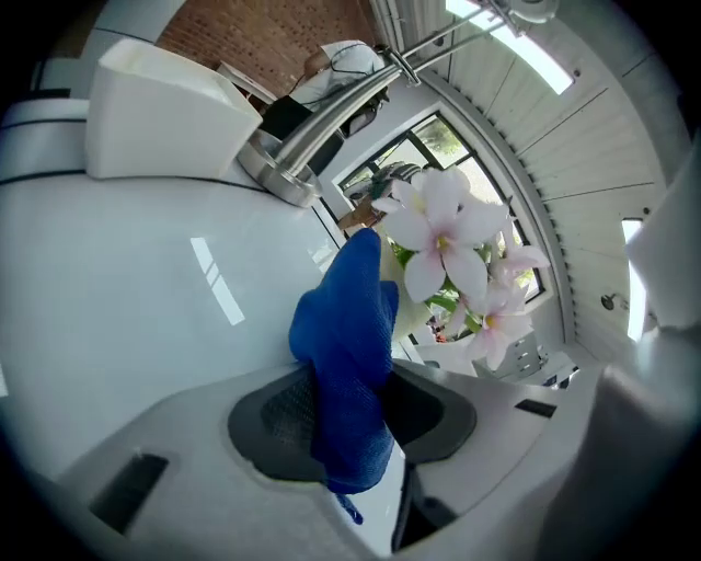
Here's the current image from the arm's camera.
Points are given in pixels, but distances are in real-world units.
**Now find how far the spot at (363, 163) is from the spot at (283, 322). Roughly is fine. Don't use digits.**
three thousand seventy-two millimetres

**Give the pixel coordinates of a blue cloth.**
(347, 356)

